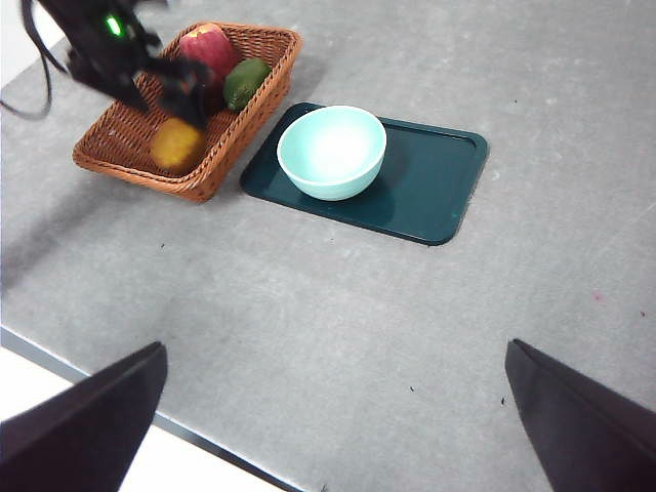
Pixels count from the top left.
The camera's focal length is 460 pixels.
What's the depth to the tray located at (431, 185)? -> By my estimate, the tray located at (431, 185) is 51.9 cm from the camera.
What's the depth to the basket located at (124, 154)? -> By my estimate, the basket located at (124, 154) is 60.4 cm from the camera.
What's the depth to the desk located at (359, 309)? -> By my estimate, the desk located at (359, 309) is 45.0 cm from the camera.
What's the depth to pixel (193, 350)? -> By my estimate, pixel (193, 350) is 45.2 cm from the camera.
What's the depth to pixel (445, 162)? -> By my estimate, pixel (445, 162) is 53.4 cm from the camera.
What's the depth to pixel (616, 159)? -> By my estimate, pixel (616, 159) is 50.3 cm from the camera.
